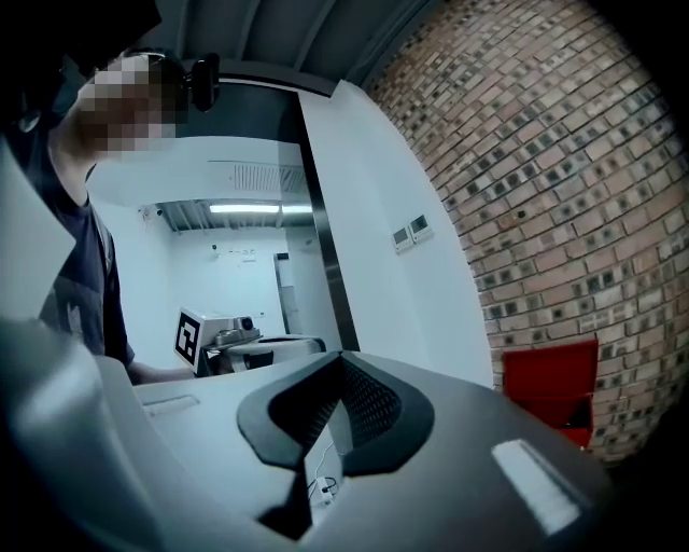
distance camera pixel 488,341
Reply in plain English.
Pixel 488,341 is at a depth of 505 mm.
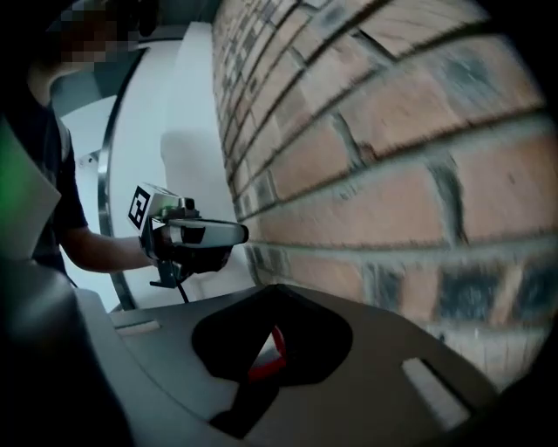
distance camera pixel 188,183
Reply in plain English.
Pixel 188,183 is at a depth of 350 mm.
